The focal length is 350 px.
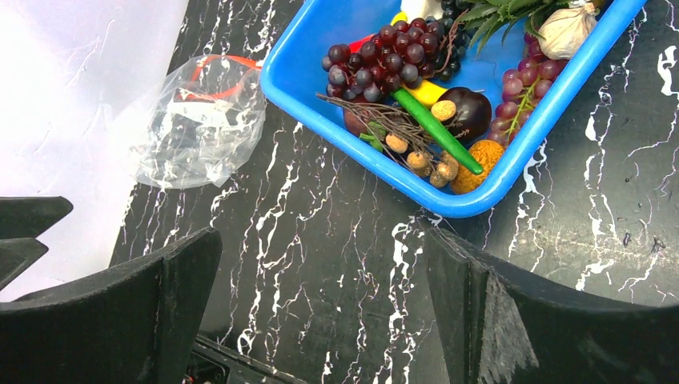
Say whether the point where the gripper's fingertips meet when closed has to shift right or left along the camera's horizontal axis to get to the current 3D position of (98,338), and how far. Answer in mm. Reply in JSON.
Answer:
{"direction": "left", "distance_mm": 42}

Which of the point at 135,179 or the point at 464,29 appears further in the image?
the point at 135,179

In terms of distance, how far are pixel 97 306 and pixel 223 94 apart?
612 mm

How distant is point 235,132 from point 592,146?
1.639 feet

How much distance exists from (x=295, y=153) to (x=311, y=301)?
0.704ft

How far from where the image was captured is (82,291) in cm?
7.8

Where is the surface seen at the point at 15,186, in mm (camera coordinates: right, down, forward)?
(-542, -16, 573)

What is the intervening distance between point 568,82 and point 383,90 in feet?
0.631

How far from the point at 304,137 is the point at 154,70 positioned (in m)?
0.452

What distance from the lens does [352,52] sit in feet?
1.368

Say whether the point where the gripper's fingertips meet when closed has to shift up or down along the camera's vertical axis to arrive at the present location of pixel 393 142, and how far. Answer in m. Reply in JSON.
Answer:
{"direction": "up", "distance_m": 0.070}

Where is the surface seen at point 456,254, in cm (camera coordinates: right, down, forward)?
(3.7, 1.9, 11.1)

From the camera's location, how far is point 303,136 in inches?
20.54

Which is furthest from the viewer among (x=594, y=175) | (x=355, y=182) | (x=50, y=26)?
(x=50, y=26)

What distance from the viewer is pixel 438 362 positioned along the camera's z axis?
1.200ft

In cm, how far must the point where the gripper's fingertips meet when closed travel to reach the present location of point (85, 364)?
9.3

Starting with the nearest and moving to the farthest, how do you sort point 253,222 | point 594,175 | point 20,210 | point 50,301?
point 50,301 < point 20,210 < point 594,175 < point 253,222

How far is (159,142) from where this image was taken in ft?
2.181

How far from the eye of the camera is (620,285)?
1.022 feet

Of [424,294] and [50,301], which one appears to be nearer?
[50,301]

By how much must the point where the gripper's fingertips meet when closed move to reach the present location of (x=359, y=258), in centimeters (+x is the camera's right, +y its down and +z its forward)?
(3.2, 6.2, 28.5)

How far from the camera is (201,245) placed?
12.8 centimetres

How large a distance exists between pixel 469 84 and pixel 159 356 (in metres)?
0.419

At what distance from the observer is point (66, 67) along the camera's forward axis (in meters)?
0.611

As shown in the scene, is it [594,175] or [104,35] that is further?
[104,35]

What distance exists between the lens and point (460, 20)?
0.373 metres

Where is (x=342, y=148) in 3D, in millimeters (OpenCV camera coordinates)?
(2, -46, 337)
